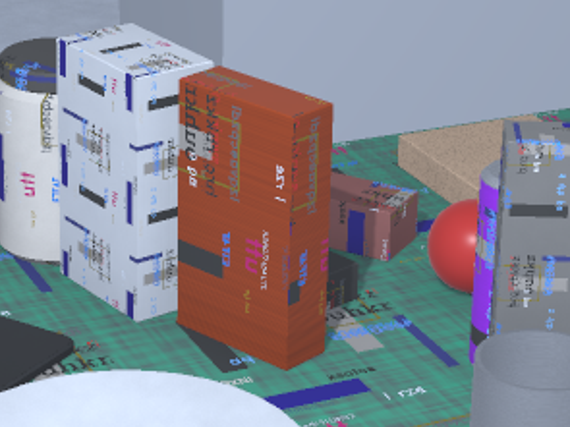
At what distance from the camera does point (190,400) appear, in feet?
4.0 ft

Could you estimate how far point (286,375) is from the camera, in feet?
4.2 ft

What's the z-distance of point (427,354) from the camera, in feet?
4.3 ft

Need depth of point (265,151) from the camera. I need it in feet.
4.1 ft

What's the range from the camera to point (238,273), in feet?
4.2 ft

